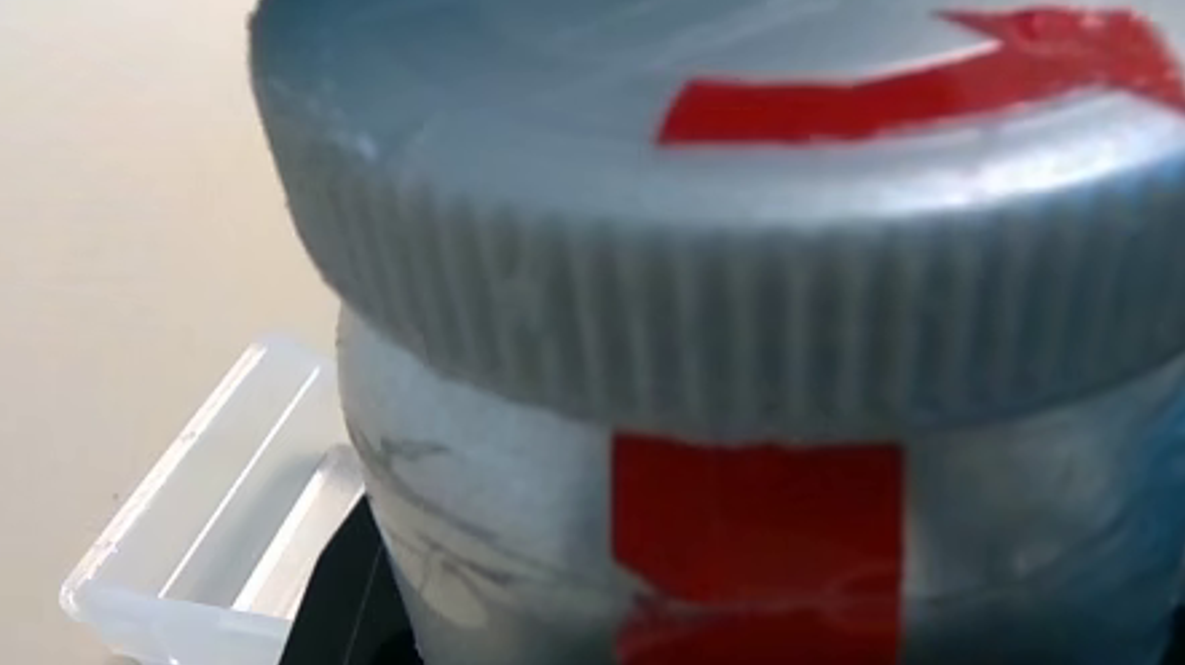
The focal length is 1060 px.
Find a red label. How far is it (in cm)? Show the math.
Pixel: (1052, 52)
Edges: (681, 90), (1176, 59)
Span in the image = √((1176 − 681)² + (90 − 59)²) = 496 px
True span ≈ 2.7 cm
Distance = focal length × true span / span in the image = 1060 × 2.7 / 496 = 5.8 cm
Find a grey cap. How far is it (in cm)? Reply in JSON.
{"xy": [832, 122], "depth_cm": 5.3}
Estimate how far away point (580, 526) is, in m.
0.06
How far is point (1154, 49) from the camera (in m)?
0.06
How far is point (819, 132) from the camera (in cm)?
5.3
